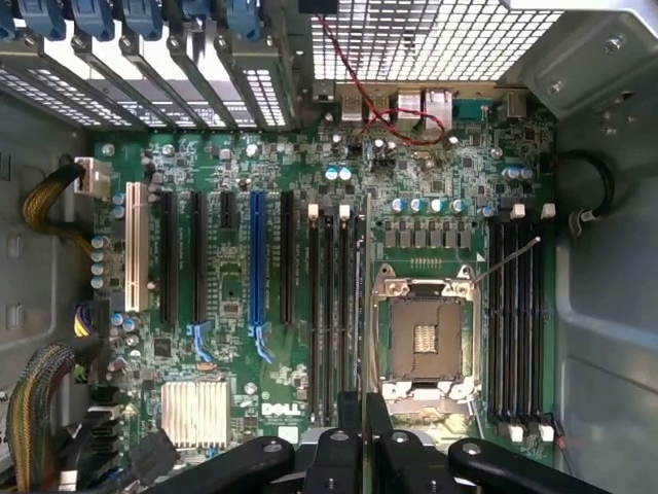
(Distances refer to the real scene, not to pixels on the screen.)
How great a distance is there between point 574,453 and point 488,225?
0.521 feet

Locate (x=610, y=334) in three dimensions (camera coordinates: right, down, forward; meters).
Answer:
(0.162, 0.048, 0.230)

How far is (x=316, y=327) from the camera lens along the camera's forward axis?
278mm

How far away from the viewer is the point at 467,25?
7.23 inches

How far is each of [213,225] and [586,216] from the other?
245 millimetres

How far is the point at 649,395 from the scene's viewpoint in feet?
0.660

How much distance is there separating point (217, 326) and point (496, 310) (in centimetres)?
19.5

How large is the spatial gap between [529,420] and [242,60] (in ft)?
0.919

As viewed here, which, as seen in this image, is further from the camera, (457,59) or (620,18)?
(457,59)

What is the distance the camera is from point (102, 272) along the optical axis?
0.892 ft

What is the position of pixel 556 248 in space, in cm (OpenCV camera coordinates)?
(16.1, -0.2, 28.3)

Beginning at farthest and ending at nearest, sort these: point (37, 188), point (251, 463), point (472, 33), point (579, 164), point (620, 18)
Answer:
point (579, 164), point (37, 188), point (472, 33), point (620, 18), point (251, 463)

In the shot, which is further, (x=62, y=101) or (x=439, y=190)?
(x=439, y=190)

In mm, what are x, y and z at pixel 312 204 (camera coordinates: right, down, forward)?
(-10, -31, 265)

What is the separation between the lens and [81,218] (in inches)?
10.85

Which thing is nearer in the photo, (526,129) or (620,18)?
(620,18)

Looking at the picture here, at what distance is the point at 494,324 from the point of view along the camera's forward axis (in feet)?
0.919

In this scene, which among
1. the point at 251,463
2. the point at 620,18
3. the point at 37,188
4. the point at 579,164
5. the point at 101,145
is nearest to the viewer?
the point at 251,463

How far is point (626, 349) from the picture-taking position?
0.710 ft

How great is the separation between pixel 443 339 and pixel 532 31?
190 mm

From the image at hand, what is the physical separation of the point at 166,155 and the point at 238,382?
16.6cm

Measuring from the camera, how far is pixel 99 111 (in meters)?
0.244

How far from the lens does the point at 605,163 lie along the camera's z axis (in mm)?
233
